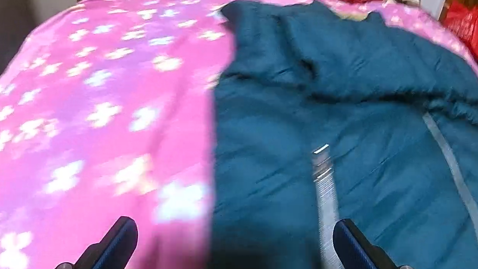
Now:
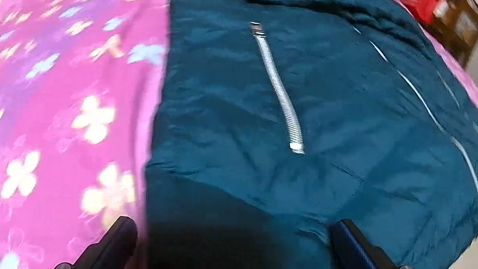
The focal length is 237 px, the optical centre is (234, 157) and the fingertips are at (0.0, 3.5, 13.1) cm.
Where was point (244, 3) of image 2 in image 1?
[305, 100]
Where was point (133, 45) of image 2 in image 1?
[166, 180]
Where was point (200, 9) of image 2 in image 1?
[250, 113]
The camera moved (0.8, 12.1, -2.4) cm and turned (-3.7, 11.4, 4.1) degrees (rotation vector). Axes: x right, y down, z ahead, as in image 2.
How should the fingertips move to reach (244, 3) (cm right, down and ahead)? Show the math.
In image 1: (305, 100)
Lens distortion: too large to triangulate
Estimated depth ≈ 25.3 cm
Right of the camera ≈ 1.3 cm
Down from the camera ≈ -19.3 cm
From the fingertips = (right, down, depth) − fingertips = (1.3, -19.3, 25.3) − (0.0, 3.5, 13.1) = (1.3, -22.8, 12.2) cm
Between the fingers? no
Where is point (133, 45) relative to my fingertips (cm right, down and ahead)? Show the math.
In image 1: (166, 180)
Lens distortion: too large to triangulate
Estimated depth ≈ 20.6 cm
Right of the camera ≈ -10.2 cm
Down from the camera ≈ -11.3 cm
From the fingertips = (right, down, depth) − fingertips = (-10.2, -11.3, 20.6) − (0.0, 3.5, 13.1) = (-10.2, -14.8, 7.5) cm
Between the fingers? no
